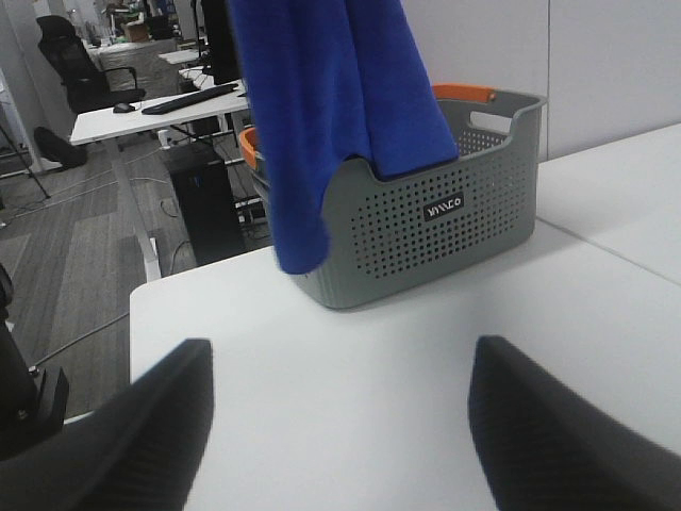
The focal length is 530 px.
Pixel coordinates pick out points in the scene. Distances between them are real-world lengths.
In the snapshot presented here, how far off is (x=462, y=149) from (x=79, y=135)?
1424mm

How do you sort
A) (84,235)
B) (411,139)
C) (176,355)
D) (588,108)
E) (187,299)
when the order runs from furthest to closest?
1. (84,235)
2. (588,108)
3. (187,299)
4. (411,139)
5. (176,355)

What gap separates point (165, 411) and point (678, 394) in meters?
0.479

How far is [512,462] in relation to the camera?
0.098m

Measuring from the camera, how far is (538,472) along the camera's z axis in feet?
0.287

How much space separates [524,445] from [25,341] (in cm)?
210.3

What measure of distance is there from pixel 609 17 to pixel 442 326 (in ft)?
2.039

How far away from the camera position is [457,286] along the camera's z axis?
0.623 m

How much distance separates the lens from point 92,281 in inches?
85.58

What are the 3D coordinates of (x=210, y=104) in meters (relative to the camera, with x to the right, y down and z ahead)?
(-0.459, -0.466, 1.880)

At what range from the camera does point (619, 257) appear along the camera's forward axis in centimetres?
63.0

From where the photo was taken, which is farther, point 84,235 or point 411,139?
point 84,235

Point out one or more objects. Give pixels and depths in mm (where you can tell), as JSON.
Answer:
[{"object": "basket", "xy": [426, 224], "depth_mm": 584}, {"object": "chair", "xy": [86, 75], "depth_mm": 3159}, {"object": "towel", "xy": [331, 96]}]

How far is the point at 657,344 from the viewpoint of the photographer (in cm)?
49.6

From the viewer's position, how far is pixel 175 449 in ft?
0.314

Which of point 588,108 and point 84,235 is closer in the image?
point 588,108

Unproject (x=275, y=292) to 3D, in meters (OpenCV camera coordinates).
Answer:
(-0.084, 0.070, 0.678)

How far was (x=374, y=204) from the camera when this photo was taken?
0.545m
